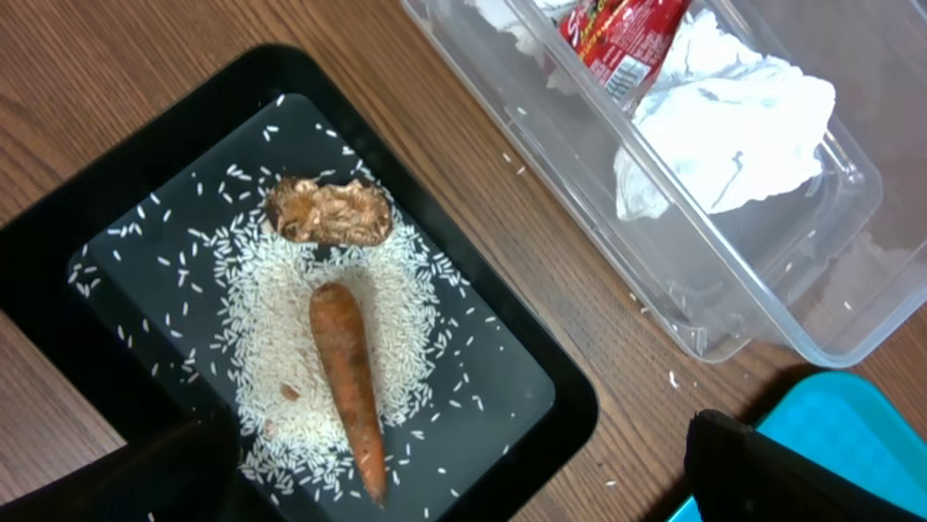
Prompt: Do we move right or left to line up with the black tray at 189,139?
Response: left

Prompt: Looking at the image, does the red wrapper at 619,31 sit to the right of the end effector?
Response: Yep.

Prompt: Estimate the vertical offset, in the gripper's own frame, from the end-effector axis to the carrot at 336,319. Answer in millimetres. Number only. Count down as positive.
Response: 60

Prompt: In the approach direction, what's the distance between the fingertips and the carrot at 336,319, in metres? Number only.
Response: 0.13

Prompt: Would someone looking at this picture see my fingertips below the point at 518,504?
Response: Nope.

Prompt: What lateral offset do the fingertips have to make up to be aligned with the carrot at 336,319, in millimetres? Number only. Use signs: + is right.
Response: -65

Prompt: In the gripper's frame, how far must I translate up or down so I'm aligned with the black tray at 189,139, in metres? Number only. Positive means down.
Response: -0.02

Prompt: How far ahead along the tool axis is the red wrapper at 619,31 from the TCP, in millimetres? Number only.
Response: 243

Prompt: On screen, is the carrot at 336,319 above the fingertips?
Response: Yep.

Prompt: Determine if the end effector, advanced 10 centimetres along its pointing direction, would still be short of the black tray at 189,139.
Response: Yep.

